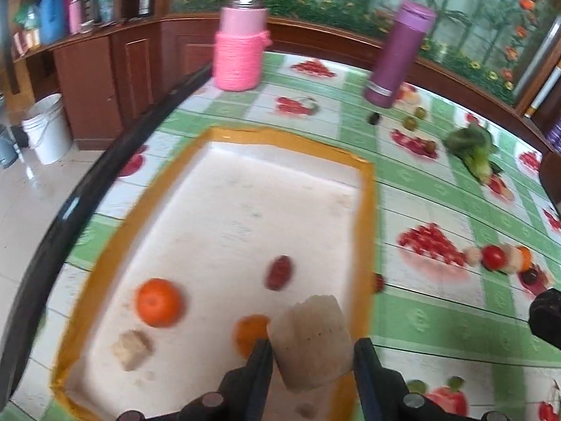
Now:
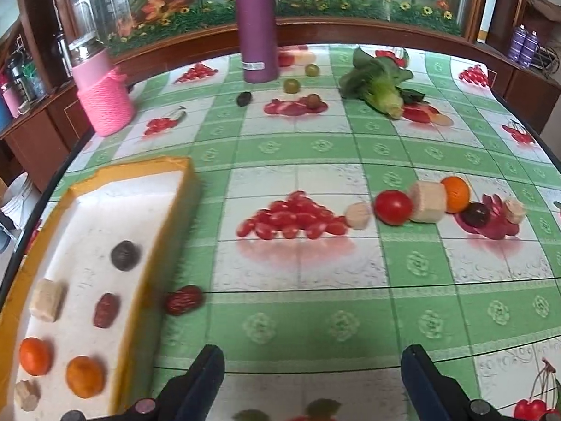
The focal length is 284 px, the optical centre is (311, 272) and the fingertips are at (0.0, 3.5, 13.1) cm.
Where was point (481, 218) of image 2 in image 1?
[532, 279]
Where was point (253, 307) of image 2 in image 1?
[413, 303]
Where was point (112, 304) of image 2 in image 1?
[287, 268]
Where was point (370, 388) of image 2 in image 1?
[476, 373]
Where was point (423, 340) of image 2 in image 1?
[501, 349]
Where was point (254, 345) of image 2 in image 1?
[416, 332]
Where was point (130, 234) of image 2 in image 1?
[290, 204]
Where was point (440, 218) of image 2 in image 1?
[512, 273]
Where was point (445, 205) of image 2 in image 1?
[522, 266]
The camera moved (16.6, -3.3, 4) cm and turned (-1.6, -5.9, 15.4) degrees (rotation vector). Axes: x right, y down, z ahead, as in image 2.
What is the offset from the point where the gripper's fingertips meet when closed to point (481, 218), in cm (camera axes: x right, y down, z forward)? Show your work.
Same point in image 1: (532, 279)
Lens distortion: too large to triangulate
Depth by eye ≈ 22.6 cm
Right of the camera ≈ 15.7 cm
Down from the camera ≈ -5.0 cm
Offset = (right, down, depth) − fingertips = (15.7, -5.0, 22.6) − (0.0, 3.5, 13.1) = (15.7, -8.5, 9.5) cm
If I closed now, would that point be between the fingertips? no
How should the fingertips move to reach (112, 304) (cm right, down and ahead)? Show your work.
Same point in image 1: (287, 268)
Lens distortion: too large to triangulate
Depth by eye ≈ 18.6 cm
Right of the camera ≈ -16.0 cm
Down from the camera ≈ 2.6 cm
Offset = (right, down, depth) − fingertips = (-16.0, 2.6, 18.6) − (0.0, 3.5, 13.1) = (-16.0, -0.9, 5.5) cm
If I closed now, would that point be between the fingertips? no
